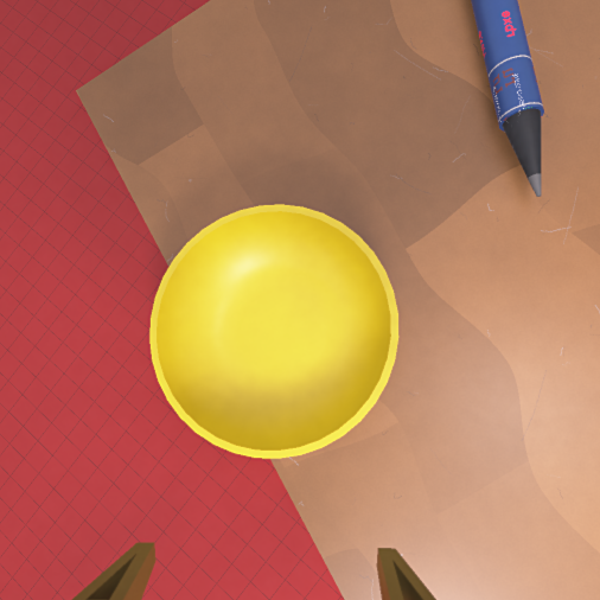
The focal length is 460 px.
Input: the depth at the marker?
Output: Roughly 199 millimetres.
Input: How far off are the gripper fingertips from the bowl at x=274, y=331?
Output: Around 107 millimetres to the bowl.
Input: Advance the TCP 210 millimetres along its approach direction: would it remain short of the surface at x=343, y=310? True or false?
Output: false
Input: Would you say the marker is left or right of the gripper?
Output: The marker? right.
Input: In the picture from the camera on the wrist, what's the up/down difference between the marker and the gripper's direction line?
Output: 145 millimetres up relative to the gripper axis.
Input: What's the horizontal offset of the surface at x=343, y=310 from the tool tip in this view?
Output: Maybe 27 millimetres to the right.
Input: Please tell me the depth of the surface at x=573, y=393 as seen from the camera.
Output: Roughly 196 millimetres.
